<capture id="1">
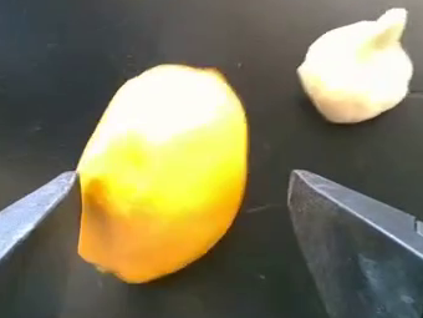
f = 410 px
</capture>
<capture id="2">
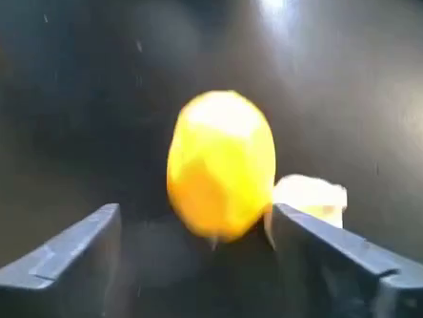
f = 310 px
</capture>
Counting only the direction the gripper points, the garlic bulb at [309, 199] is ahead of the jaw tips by 0.025 metres.
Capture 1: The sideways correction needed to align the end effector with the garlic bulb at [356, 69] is 0.055 metres to the right.
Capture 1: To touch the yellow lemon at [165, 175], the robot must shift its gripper 0.007 metres to the left, 0.003 metres up and 0.001 metres forward.
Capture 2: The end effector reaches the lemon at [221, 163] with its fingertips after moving 0.008 metres to the right, 0.016 metres up and 0.011 metres forward.
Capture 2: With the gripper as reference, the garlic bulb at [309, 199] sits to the right.
